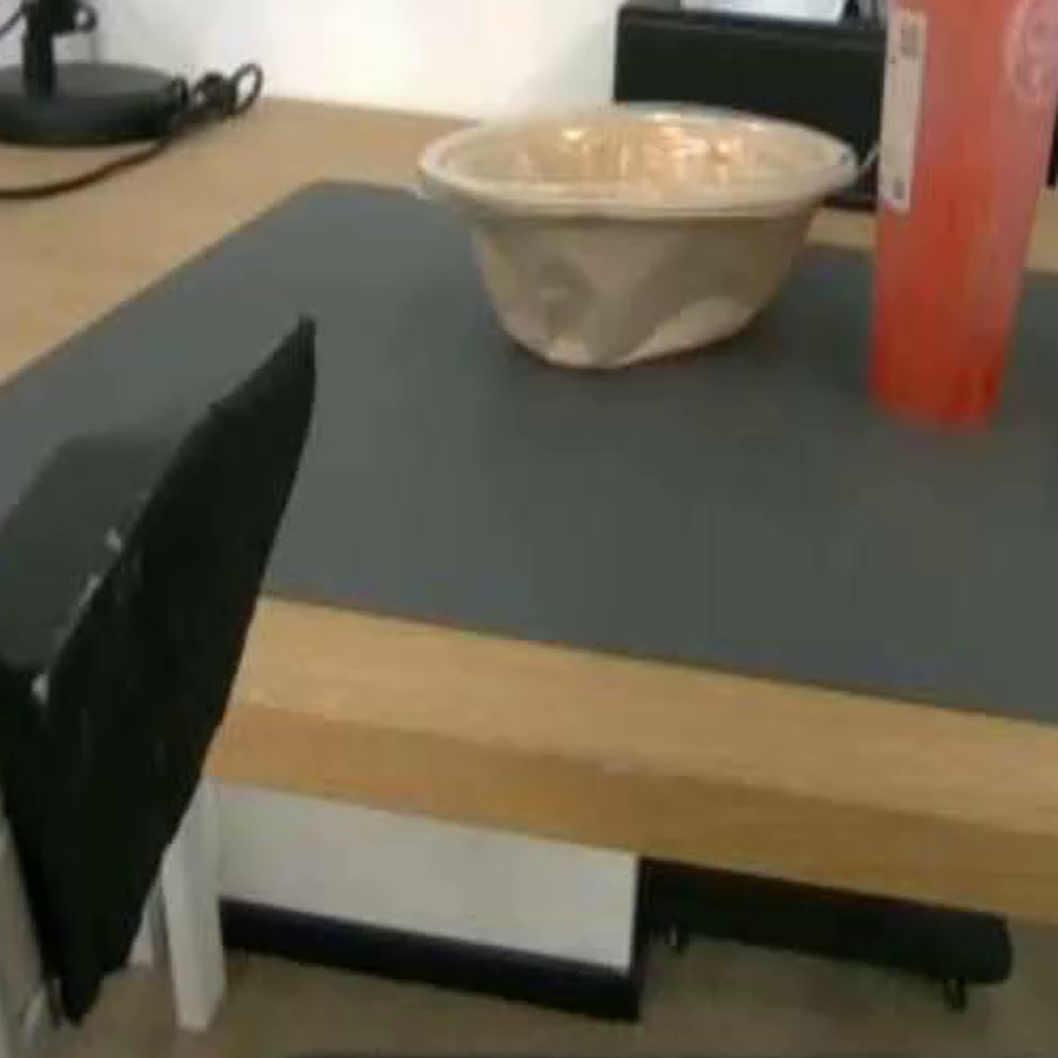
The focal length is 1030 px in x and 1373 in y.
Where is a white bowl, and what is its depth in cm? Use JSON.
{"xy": [641, 230], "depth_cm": 41.0}
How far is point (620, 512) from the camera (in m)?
0.358
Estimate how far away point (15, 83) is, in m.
0.738
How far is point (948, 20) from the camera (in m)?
0.388
